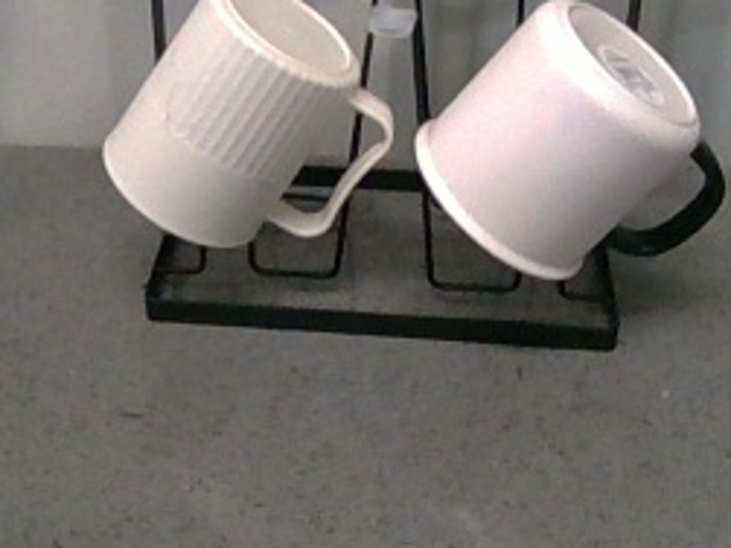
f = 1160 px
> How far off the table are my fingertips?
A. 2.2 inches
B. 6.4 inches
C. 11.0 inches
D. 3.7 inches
C. 11.0 inches
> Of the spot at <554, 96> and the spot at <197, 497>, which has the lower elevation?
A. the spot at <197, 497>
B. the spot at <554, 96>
A. the spot at <197, 497>
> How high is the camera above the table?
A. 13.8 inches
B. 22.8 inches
A. 13.8 inches
